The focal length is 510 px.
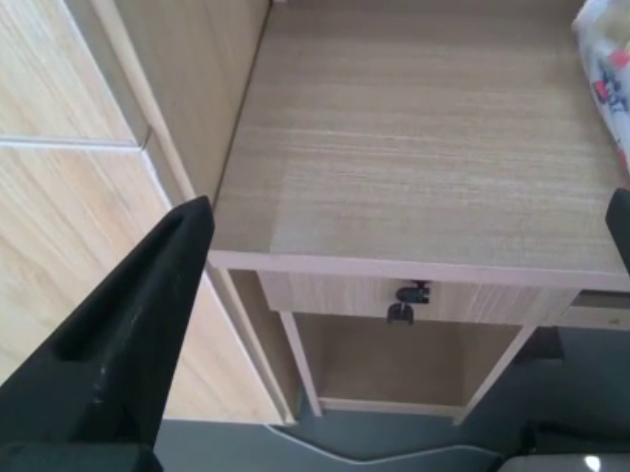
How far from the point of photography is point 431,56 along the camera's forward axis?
0.49 metres

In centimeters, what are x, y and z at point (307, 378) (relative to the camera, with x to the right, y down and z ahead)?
(-1.0, 21.0, 75.4)

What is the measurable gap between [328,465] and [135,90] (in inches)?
32.33

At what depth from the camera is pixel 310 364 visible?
730 mm

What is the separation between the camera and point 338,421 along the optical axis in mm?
963

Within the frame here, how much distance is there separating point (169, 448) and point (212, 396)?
25.9cm

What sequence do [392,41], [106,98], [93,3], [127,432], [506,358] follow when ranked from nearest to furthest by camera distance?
1. [127,432]
2. [93,3]
3. [106,98]
4. [392,41]
5. [506,358]

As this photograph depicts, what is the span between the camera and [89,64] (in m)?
0.25

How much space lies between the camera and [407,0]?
54.3 centimetres

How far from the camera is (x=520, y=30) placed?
0.51 metres

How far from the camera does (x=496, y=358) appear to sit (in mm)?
637

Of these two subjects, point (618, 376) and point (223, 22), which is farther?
point (618, 376)

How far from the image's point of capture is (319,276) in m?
0.42

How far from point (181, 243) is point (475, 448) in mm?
956

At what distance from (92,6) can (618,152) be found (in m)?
0.41

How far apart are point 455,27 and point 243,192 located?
0.29m

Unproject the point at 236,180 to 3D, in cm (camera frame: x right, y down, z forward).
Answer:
(-6.3, -4.5, 41.8)

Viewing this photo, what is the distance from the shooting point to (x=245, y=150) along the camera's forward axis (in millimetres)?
434

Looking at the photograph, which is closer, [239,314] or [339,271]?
[339,271]

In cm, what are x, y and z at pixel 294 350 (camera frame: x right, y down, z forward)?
(-2.4, 14.6, 65.3)

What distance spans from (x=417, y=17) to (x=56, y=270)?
42.3cm

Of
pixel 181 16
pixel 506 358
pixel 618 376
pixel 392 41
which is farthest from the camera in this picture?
pixel 618 376

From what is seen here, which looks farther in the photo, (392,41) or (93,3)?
(392,41)
